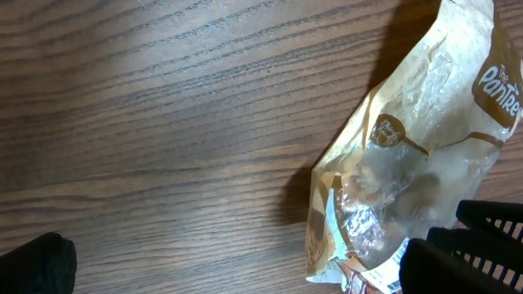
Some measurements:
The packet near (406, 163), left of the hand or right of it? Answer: Right for the packet near (406, 163).
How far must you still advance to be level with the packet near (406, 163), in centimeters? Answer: Something like 12.5 cm.
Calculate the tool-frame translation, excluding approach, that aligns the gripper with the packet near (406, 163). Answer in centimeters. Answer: You'd move 11.6 cm to the right and 4.6 cm down.
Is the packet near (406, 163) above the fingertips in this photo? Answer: Yes.
